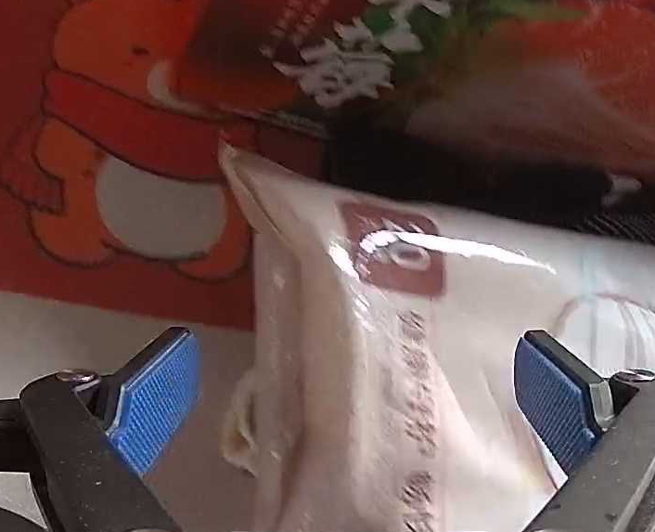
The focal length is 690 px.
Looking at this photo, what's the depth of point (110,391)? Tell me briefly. Point (110,391) lies at roughly 102 millimetres from the camera.
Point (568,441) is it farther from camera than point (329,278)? No
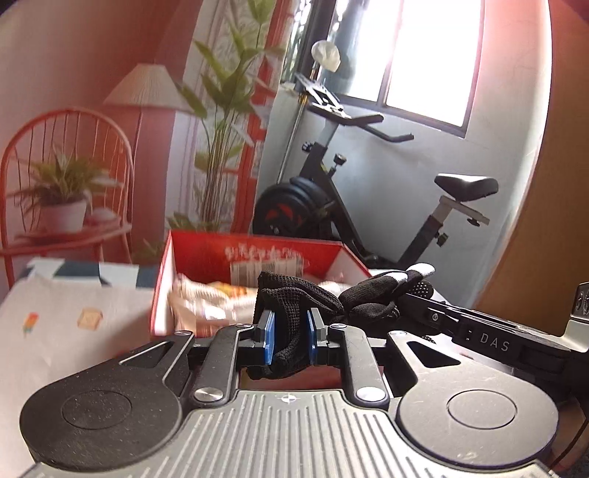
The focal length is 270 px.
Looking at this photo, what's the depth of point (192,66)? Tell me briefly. Point (192,66) lies at roughly 642 millimetres from the camera.
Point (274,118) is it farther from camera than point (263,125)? Yes
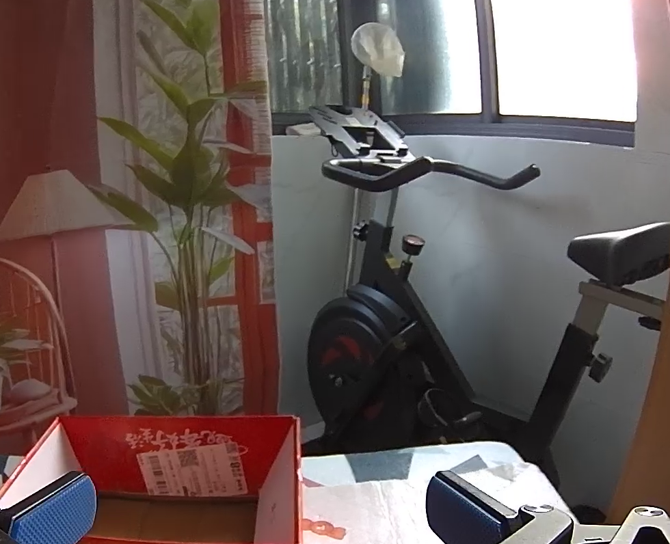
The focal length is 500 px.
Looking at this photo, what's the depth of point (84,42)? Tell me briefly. Point (84,42) lies at roughly 864 millimetres from the camera.
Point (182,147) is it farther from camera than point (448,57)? No
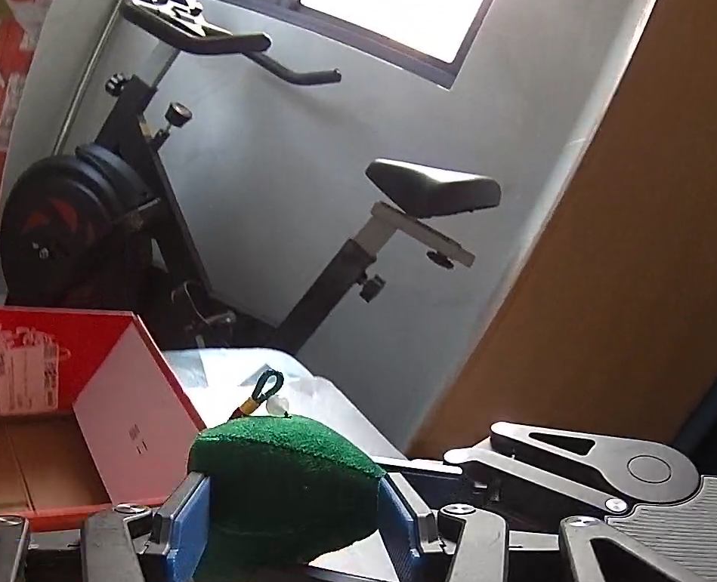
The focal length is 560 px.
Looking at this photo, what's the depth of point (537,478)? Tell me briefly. Point (537,478) lies at roughly 158 millimetres from the camera.
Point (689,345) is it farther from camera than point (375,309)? No
